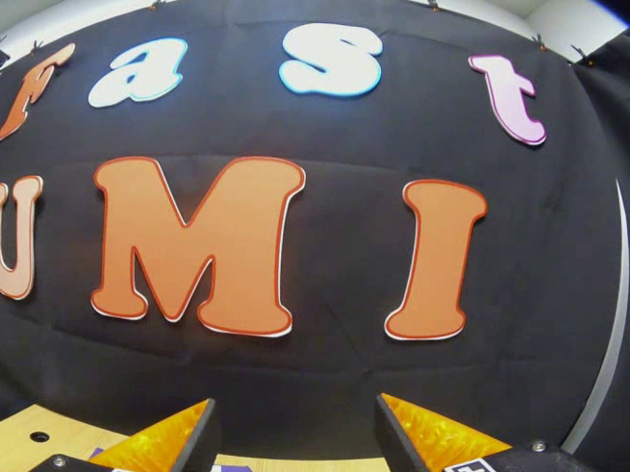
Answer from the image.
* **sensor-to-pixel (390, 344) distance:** 48.5cm.
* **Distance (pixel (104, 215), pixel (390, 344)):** 54.0cm.
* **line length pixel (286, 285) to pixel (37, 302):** 51.7cm.
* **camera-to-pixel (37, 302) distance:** 42.4cm.
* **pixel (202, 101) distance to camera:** 44.4cm.
